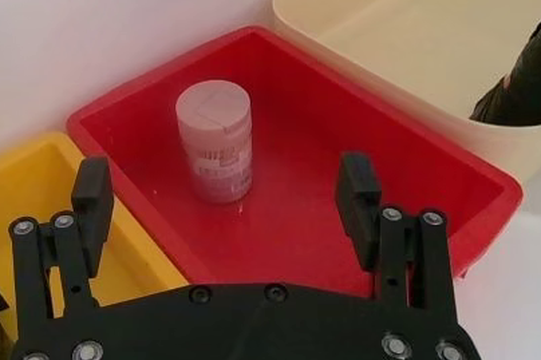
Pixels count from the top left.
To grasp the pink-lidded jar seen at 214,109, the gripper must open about 0.045 m.
